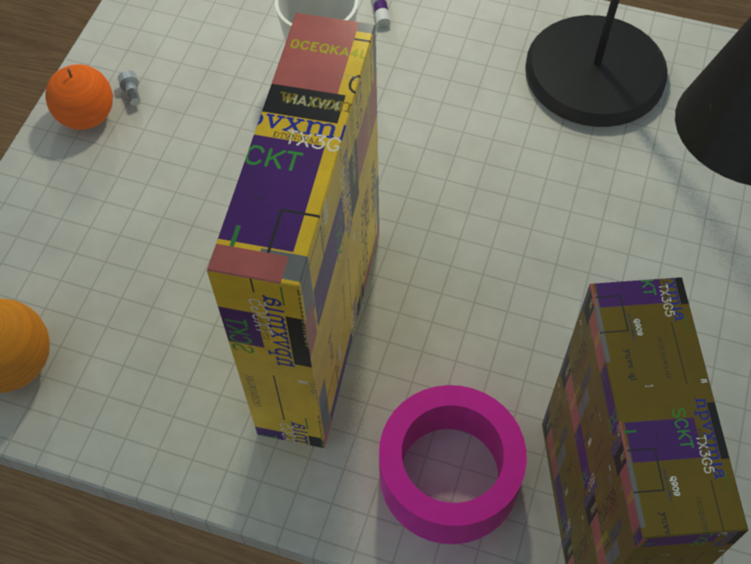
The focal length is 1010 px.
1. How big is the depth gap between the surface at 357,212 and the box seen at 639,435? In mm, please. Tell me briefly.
188 mm more distance.
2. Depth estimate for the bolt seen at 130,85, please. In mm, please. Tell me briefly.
Roughly 973 mm from the viewpoint.
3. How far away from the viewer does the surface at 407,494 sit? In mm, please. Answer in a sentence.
I'd estimate 731 mm.
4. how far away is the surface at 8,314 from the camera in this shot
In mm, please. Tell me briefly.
Approximately 789 mm.
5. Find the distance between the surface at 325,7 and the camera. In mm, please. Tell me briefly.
Somewhere near 956 mm.
